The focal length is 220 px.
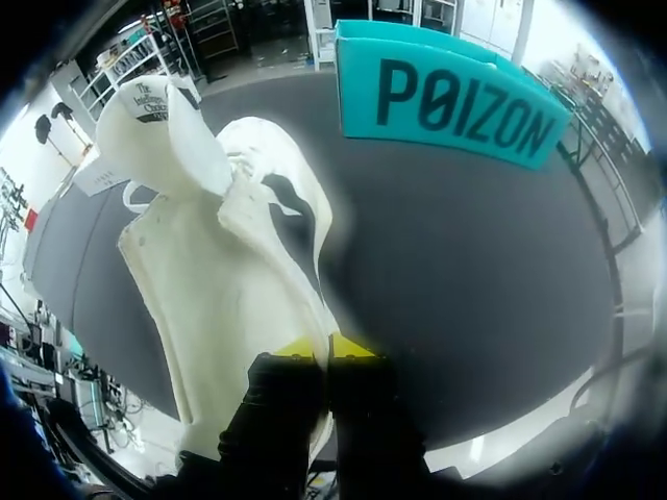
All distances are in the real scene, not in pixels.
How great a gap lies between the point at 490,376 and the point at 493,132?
1.087ft

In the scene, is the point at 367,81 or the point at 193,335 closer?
the point at 193,335

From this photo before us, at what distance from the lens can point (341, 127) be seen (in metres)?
0.283

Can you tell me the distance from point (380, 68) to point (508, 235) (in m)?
0.261

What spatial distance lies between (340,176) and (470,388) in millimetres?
287

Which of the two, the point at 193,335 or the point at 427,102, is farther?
the point at 427,102

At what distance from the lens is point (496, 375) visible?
0.508ft

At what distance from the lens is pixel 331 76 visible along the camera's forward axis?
1.319ft

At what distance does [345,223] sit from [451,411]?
0.768 ft

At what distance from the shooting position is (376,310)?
0.198 metres

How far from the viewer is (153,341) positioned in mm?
198

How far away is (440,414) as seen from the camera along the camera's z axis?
0.492 ft

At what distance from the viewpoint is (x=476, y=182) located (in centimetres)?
24.8

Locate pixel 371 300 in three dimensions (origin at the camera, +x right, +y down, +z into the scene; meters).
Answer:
(0.042, 0.045, 0.203)

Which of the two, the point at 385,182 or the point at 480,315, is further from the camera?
the point at 385,182

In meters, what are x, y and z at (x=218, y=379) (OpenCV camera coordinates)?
(-0.094, 0.111, 0.151)

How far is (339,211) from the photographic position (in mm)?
243
